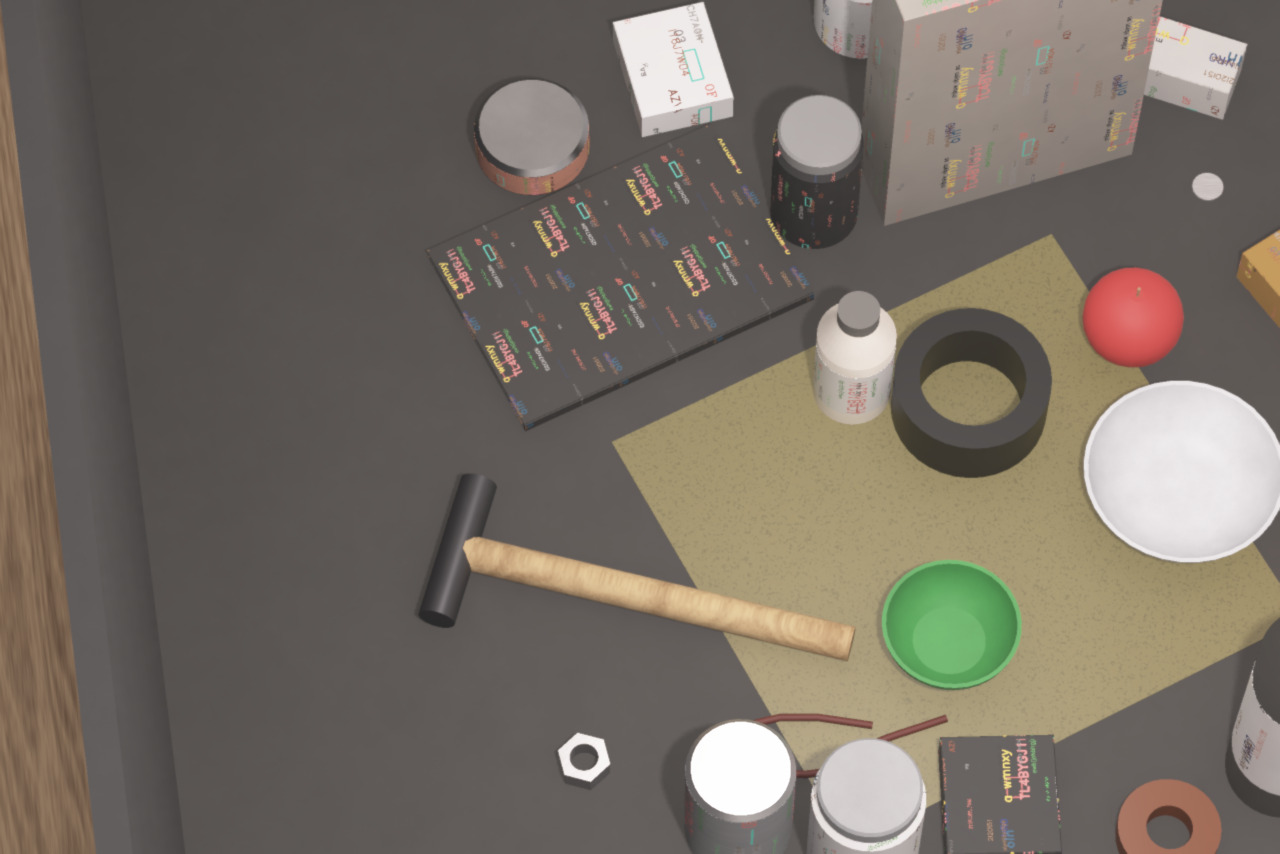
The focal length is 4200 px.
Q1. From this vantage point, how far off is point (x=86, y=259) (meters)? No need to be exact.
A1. Estimated at 2.8 metres.

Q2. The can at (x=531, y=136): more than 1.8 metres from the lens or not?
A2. Yes.

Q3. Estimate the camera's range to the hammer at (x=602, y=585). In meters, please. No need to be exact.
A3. I'd estimate 2.9 metres.

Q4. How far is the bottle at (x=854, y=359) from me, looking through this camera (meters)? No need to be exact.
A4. Roughly 2.9 metres.

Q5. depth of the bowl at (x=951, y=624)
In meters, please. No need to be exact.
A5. Its depth is about 3.0 metres.

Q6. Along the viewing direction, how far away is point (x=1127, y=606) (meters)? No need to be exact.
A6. Looks like 3.0 metres.

